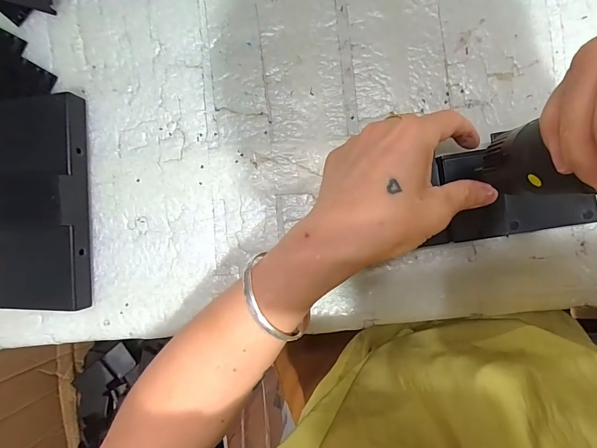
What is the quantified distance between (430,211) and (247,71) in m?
0.183

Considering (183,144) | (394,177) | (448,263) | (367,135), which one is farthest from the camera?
(183,144)

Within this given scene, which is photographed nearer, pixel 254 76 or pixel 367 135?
pixel 367 135

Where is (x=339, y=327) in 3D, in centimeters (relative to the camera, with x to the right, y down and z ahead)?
(3.3, 8.2, 26.9)

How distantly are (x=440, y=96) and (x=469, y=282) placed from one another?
14.2 cm

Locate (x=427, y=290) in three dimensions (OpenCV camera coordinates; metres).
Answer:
(0.098, 0.050, 0.255)

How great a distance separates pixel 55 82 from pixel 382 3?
27.0 centimetres

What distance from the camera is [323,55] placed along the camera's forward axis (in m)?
0.267

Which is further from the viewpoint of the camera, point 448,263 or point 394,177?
point 448,263

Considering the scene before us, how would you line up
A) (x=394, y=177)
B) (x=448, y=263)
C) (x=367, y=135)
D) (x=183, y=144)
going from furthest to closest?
1. (x=183, y=144)
2. (x=448, y=263)
3. (x=367, y=135)
4. (x=394, y=177)

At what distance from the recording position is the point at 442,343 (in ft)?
0.885

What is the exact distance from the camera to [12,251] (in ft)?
0.964

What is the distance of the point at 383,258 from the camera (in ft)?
0.620

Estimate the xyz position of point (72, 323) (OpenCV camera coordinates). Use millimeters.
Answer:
(-182, 80, 289)

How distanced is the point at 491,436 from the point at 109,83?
35.5 centimetres

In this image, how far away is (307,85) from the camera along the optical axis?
0.879ft

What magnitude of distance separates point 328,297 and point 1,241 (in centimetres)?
26.2

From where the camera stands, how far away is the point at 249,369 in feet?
0.661

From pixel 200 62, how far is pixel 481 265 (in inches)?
10.61

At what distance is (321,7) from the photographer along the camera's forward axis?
0.879 feet

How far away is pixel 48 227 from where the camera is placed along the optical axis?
1.069 ft

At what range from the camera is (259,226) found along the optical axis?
0.892ft

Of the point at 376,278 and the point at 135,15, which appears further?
the point at 135,15
